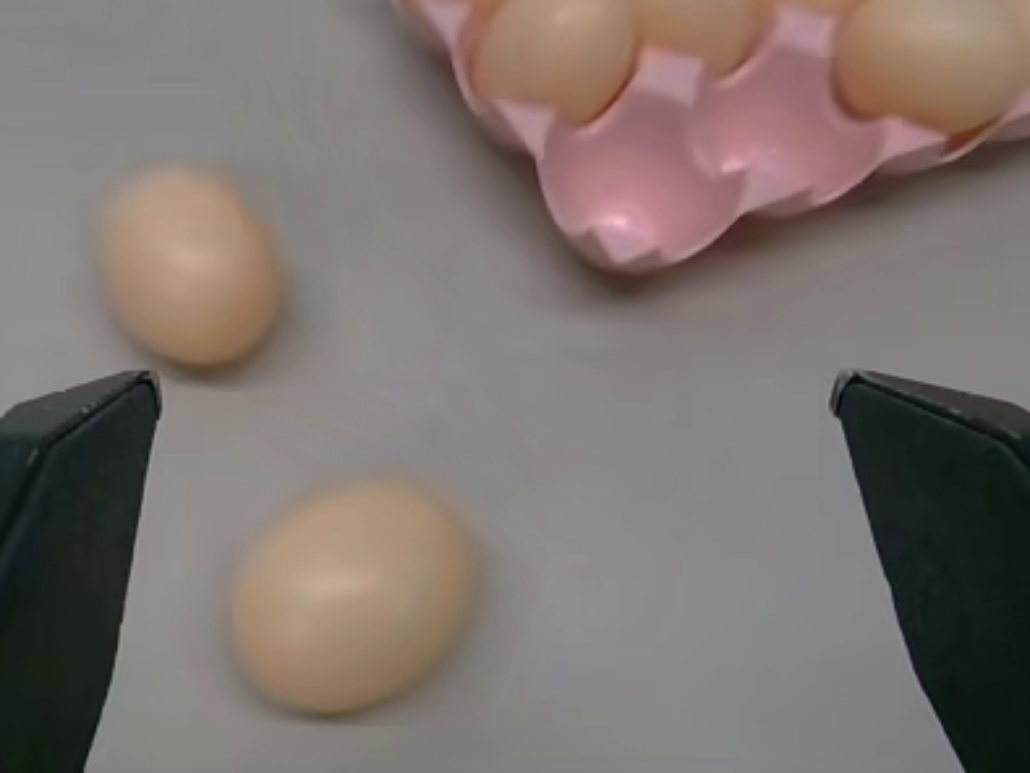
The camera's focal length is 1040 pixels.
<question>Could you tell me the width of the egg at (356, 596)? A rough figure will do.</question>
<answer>Maybe 46 mm.</answer>
